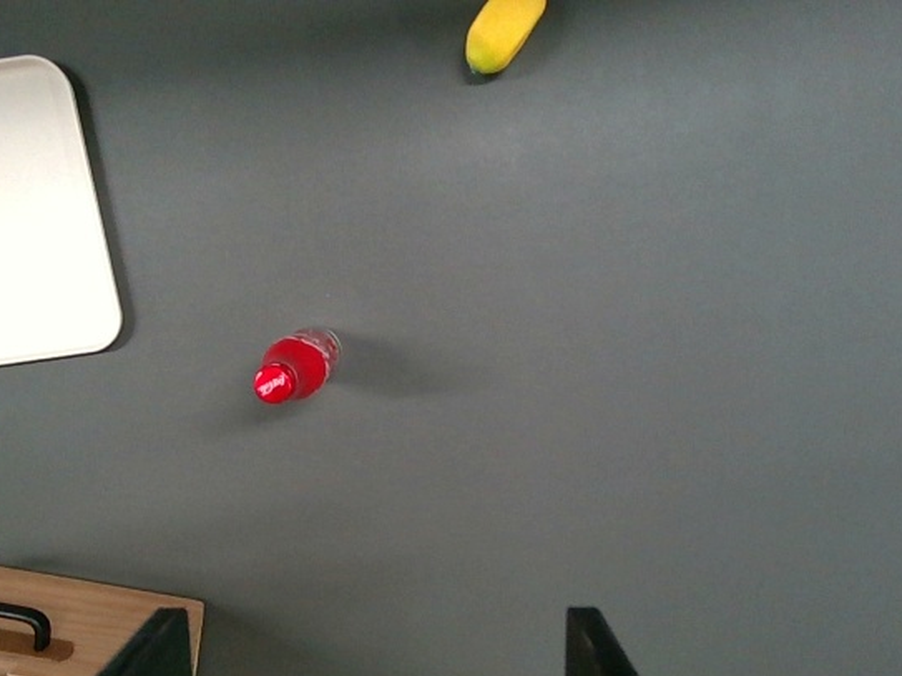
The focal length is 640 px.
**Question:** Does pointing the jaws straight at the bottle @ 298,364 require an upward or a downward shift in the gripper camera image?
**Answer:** Up

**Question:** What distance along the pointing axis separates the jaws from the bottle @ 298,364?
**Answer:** 0.321 m

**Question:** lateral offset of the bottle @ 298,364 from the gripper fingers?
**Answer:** 0.075 m left

